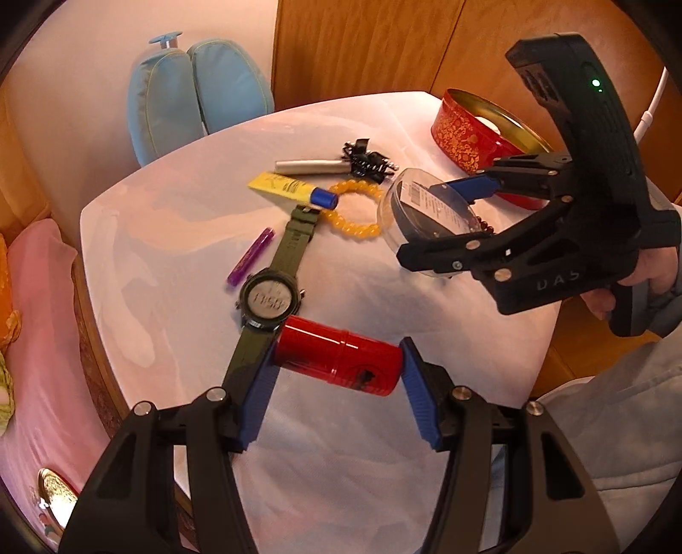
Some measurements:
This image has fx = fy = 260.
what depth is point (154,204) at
230 mm
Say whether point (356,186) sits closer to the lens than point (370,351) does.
no
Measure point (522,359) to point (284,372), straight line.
223 mm
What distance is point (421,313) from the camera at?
214 mm
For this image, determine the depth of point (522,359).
205 mm
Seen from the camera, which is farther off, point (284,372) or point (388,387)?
point (284,372)
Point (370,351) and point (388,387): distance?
19 mm
